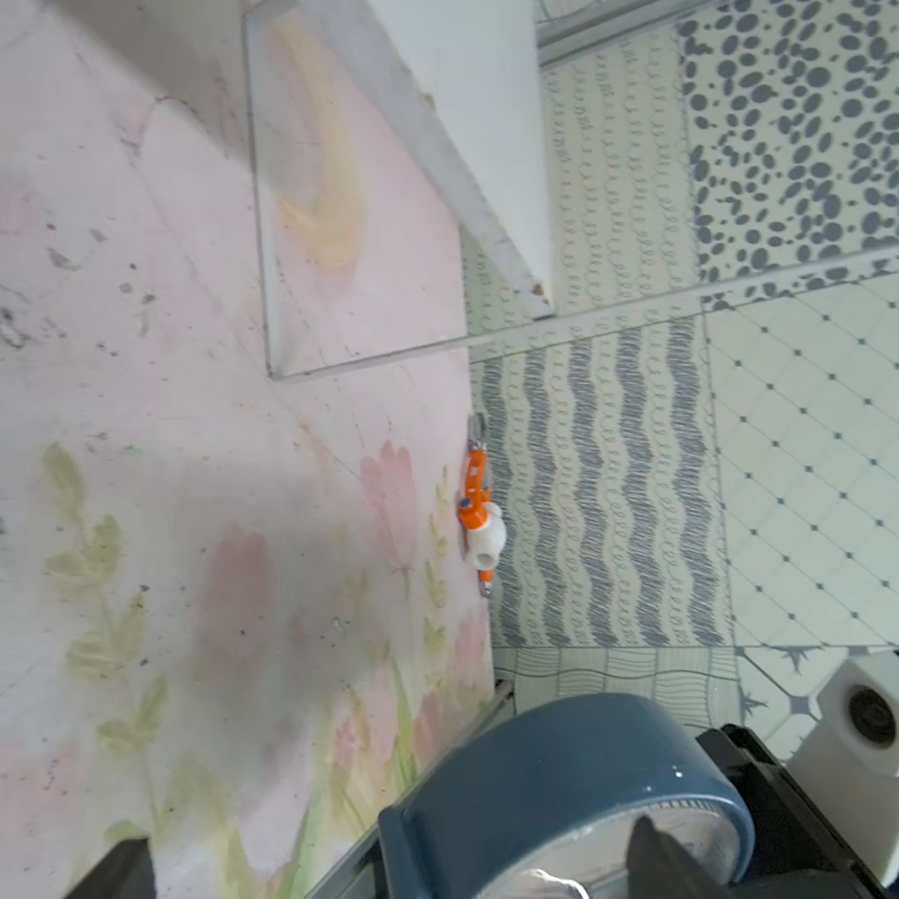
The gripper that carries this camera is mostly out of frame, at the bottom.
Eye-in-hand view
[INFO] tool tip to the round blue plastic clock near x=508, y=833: 9.5 centimeters
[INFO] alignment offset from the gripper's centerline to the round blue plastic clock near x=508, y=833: right by 3.3 centimeters, down by 6.7 centimeters
